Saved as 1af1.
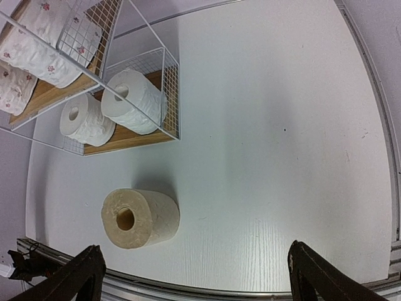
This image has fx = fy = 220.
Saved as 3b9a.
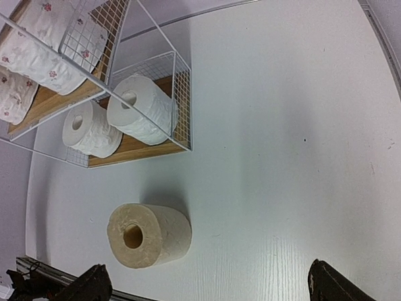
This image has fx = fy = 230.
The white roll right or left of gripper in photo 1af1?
Left

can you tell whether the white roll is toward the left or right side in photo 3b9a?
Left

